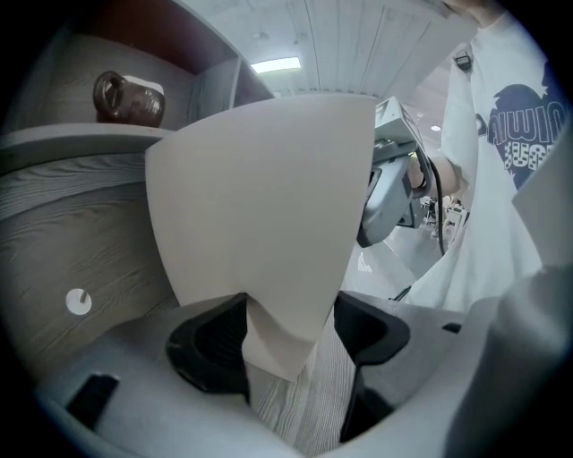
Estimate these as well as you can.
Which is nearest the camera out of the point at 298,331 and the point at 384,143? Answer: the point at 298,331
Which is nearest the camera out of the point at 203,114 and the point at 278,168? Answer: the point at 278,168
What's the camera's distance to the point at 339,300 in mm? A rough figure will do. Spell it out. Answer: seventy-five millimetres
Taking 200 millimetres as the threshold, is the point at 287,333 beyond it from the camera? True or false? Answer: false
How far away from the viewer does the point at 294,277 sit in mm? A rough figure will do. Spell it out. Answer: seventy-seven millimetres
